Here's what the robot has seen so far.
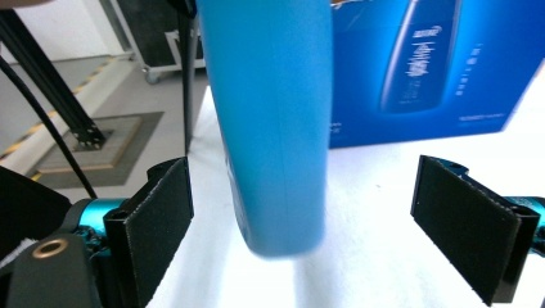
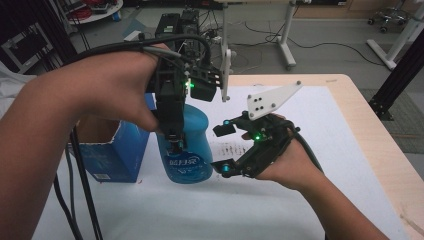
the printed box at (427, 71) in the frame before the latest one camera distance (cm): 26.8
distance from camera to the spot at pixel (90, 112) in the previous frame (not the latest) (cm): 207.0
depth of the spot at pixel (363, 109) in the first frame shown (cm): 29.9
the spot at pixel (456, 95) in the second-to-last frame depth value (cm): 28.5
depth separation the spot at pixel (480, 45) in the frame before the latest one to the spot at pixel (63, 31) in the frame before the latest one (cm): 252.0
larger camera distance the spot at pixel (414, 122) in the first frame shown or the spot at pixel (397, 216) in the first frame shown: spot at pixel (414, 122) in the first frame shown
